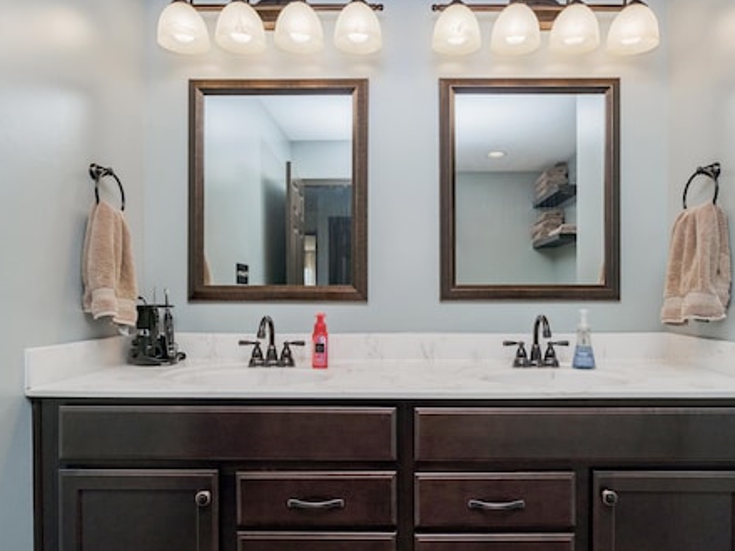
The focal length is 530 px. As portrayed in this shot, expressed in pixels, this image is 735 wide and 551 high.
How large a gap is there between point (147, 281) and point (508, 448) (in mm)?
1442

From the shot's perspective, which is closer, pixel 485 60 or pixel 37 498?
pixel 37 498

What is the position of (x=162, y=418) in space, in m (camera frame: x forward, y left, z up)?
(1.50, 0.54, -0.38)

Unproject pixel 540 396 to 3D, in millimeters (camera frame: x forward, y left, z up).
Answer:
(1410, -465, -323)

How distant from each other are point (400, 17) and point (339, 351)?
127cm

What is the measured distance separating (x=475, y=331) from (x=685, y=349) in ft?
2.39

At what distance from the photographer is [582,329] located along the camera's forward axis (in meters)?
1.87

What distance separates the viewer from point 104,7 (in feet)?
5.96

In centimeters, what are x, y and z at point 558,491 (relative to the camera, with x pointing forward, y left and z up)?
(141, -51, -58)

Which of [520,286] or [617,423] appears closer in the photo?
[617,423]

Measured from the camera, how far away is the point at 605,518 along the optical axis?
1.39 meters

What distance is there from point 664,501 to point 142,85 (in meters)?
2.20

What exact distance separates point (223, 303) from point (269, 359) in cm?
30

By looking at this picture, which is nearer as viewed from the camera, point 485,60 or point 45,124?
point 45,124

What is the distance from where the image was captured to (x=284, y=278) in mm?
2031

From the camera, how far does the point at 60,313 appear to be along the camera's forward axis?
1645 mm

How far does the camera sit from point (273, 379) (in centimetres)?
178

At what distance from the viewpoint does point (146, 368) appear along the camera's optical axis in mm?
1899

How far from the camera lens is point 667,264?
180 centimetres

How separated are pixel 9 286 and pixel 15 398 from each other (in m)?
0.29

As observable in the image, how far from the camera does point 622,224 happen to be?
193 cm
